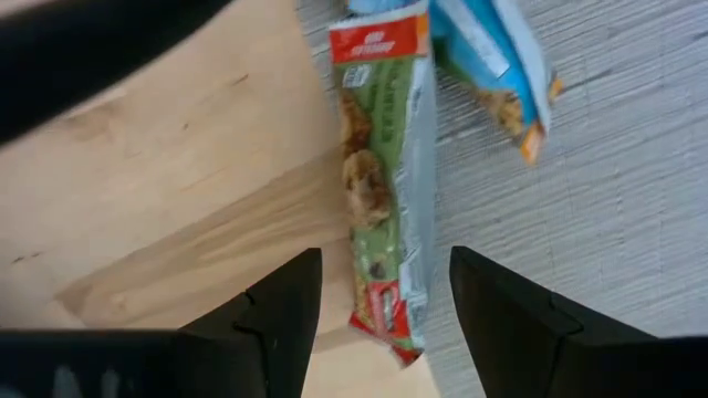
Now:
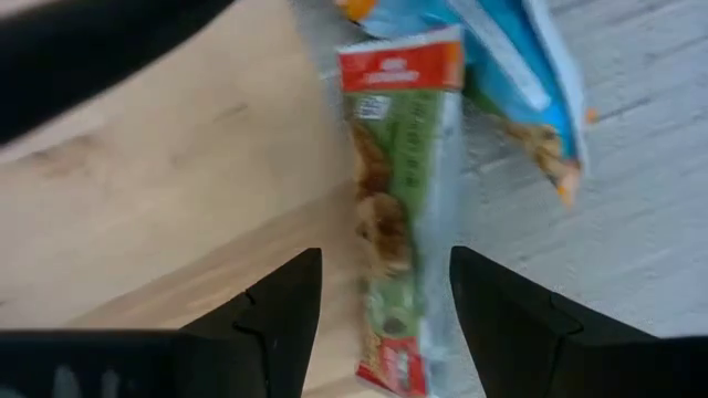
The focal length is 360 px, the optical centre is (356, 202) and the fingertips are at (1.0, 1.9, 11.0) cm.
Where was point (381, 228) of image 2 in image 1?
[364, 182]
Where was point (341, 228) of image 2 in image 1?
[332, 186]
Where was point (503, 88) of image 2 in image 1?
[470, 58]
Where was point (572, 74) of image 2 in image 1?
[531, 44]
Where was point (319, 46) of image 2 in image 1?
[312, 24]
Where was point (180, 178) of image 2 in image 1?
[191, 142]
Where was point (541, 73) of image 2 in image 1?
[501, 42]
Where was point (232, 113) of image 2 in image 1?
[237, 82]
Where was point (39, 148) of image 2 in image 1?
[71, 115]
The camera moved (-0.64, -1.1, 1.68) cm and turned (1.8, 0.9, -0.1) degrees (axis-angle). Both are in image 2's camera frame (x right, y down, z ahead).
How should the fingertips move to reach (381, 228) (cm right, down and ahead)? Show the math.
Same point in image 1: (364, 182)
Lens distortion: small
Without the rotation = (364, 182) rotated by (-1.8, -0.9, 0.1) degrees = (358, 193)
Disparity in y = 193 - 228 = -35 px
Pixels from centre = 193 - 202 = -9 px
Depth = (focal length × move down - pixels from centre × move ahead) / disparity = (360 × (-1.1) - (-9) × 1.68) / (-35) = (-396 - (-15.12)) / (-35) = -380.88 / (-35) = 10.9 cm
Right of the camera = (x - centre x) × depth / focal length = (381 - 356) × 10.9 / 360 = 0.8 cm
Down from the camera = (y - centre y) × depth / focal length = (228 - 202) × 10.9 / 360 = 0.8 cm
Offset = (right, down, depth) - fingertips = (0.8, 0.8, 10.9) - (1.0, 1.9, 11.0) = (-0.2, -1.1, -0.1) cm
If I closed now, would that point be between the fingertips? maybe
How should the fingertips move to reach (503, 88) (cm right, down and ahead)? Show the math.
Same point in image 1: (470, 58)
Lens distortion: small
Without the rotation = (470, 58) rotated by (-1.8, -0.9, 0.1) degrees = (463, 72)
Disparity in x = 463 - 503 = -40 px
Pixels from centre = 463 - 356 = 107 px
Depth = (focal length × move right - pixels from centre × move ahead) / disparity = (360 × (-0.64) - 107 × 1.68) / (-40) = (-230.4 - 179.76) / (-40) = -410.16 / (-40) = 10.3 cm
Right of the camera = (x - centre x) × depth / focal length = (503 - 356) × 10.3 / 360 = 4.2 cm
Down from the camera = (y - centre y) × depth / focal length = (88 - 202) × 10.3 / 360 = -3.3 cm
Offset = (right, down, depth) - fingertips = (4.2, -3.3, 10.3) - (1.0, 1.9, 11.0) = (3.2, -5.2, -0.7) cm
If I closed now, would that point be between the fingertips? no
